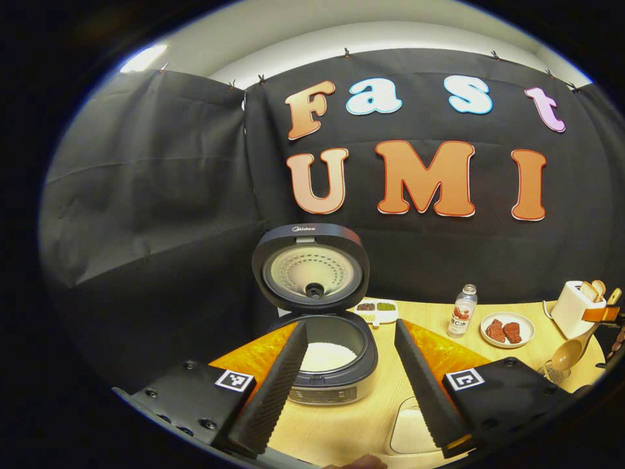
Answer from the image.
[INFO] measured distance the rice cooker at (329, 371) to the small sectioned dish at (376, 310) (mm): 485
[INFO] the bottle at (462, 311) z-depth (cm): 42.8
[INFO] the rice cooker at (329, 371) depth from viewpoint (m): 0.283
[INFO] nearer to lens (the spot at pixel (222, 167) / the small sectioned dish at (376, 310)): small sectioned dish at (376, 310)
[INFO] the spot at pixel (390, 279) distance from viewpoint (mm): 802
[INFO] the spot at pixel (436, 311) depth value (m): 0.629
